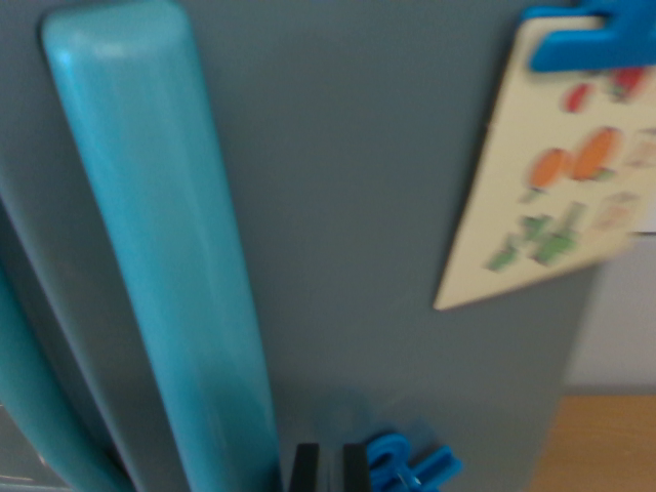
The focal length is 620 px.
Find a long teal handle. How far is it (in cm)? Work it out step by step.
Pixel: (164, 256)
Opposite edges: (119, 265), (237, 230)
Size in pixels = √((237 − 119)² + (265 − 230)²) = 123 px
Actual size ≈ 1.9 cm
Depth = focal length × actual size ÷ size in pixels = 620 × 1.9 ÷ 123 = 9.6 cm
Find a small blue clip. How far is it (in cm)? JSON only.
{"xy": [410, 466], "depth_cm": 20.4}
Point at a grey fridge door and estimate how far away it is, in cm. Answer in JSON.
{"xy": [369, 236], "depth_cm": 13.5}
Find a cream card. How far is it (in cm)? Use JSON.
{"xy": [543, 195], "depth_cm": 15.6}
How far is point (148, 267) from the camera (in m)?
0.10
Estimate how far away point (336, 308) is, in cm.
14.3
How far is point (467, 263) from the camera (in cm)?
15.8
